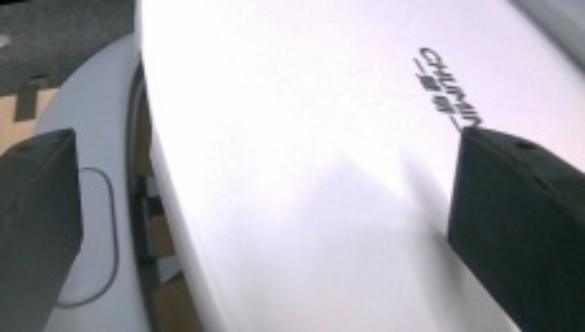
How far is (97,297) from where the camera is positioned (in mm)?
137

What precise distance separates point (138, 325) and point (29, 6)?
5.679ft

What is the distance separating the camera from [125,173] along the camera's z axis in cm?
15.8

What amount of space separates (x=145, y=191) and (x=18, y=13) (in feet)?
5.52

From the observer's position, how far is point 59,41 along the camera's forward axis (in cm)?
149.4

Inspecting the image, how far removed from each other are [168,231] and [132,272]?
0.76 inches

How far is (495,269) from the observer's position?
0.313 ft

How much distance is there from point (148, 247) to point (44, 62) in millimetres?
1490

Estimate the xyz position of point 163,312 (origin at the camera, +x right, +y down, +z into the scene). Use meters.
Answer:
(-0.034, 0.039, 0.143)

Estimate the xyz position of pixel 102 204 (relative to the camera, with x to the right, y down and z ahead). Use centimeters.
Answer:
(-5.4, 1.1, 15.1)

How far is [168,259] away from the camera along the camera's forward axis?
0.15 meters

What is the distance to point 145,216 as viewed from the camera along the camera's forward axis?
154 millimetres

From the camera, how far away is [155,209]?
0.522 ft

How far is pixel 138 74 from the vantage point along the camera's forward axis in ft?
0.61

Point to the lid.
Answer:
[315,155]
